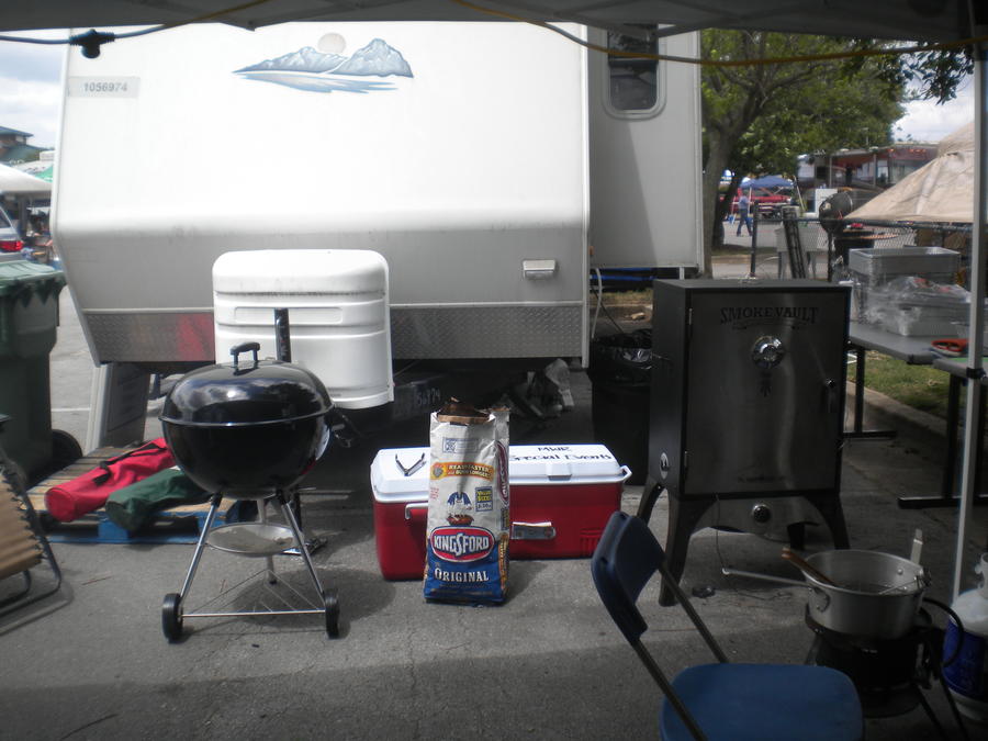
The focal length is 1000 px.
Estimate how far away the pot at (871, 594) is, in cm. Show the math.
Edge pixels: (807, 594), (924, 594)
Actual size ≈ 30.6 cm
Size in the image = 924 - 807 = 117 px
Distance = focal length × actual size / size in the image = 1000 × 30.6 / 117 = 261.5 cm
